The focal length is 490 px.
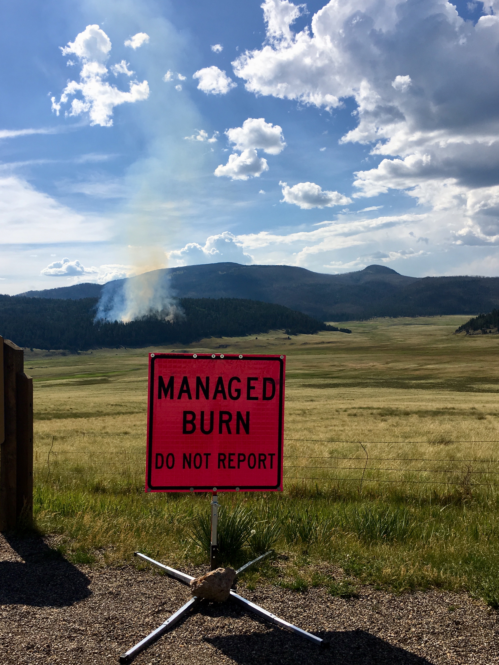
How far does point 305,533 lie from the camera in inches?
235

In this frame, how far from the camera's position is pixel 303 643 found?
3850mm

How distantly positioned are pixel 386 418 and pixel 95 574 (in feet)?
101

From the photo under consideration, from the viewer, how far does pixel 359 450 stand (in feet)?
55.2

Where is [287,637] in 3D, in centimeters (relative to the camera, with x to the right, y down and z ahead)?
(31, 245, 393)

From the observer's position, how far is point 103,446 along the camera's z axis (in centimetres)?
2002

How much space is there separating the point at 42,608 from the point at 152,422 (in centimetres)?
187

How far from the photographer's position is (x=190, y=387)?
5.14 metres

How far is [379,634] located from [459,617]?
80cm

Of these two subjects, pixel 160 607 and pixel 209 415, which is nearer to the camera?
pixel 160 607

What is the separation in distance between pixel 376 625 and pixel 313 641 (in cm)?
62

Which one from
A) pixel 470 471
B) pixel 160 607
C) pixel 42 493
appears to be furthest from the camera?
pixel 470 471

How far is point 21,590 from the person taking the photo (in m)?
4.61

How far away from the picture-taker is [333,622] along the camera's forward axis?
4.14 metres

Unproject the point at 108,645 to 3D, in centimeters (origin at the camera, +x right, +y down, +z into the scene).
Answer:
(-108, 240, 375)

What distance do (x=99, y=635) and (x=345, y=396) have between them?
51541 mm

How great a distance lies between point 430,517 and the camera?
22.9ft

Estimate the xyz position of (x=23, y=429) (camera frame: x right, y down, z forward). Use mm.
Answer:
(-2961, 1279, 6426)

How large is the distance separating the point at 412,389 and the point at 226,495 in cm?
5509

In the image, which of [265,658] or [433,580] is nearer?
[265,658]

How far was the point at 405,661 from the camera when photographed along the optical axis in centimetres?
363

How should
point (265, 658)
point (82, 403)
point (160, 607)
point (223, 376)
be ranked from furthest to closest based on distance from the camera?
point (82, 403), point (223, 376), point (160, 607), point (265, 658)
